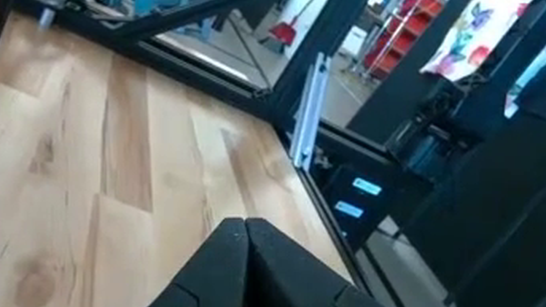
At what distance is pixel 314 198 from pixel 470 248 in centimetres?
241.5

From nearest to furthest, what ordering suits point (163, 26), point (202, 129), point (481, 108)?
point (202, 129)
point (163, 26)
point (481, 108)

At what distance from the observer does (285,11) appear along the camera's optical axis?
5.531m

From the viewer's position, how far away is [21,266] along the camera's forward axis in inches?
9.62

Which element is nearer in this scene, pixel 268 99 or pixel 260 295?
pixel 260 295

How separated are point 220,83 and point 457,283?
94.11 inches

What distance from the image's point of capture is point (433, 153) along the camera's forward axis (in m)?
0.776

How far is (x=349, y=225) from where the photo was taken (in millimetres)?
775

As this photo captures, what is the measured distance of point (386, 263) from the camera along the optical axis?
282.1cm

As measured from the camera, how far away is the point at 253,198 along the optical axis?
0.467 m

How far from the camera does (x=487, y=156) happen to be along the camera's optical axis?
9.601ft

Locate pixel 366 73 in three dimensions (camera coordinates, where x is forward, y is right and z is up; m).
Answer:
(5.535, 0.949, 0.826)

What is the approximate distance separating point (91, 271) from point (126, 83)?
302 mm

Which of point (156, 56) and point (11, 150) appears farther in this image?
point (156, 56)

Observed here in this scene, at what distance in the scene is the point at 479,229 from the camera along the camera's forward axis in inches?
107.78

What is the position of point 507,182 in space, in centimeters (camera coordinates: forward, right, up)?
(272.3, 114.2, -14.2)

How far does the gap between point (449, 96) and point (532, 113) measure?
2267mm

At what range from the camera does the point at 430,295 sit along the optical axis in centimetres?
277.7

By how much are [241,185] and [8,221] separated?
239mm

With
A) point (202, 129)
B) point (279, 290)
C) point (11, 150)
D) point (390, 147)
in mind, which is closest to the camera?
point (279, 290)

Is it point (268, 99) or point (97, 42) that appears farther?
point (268, 99)

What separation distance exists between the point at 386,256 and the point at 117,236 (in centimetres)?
273.8

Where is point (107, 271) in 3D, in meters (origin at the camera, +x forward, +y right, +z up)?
(0.277, -0.092, -0.066)
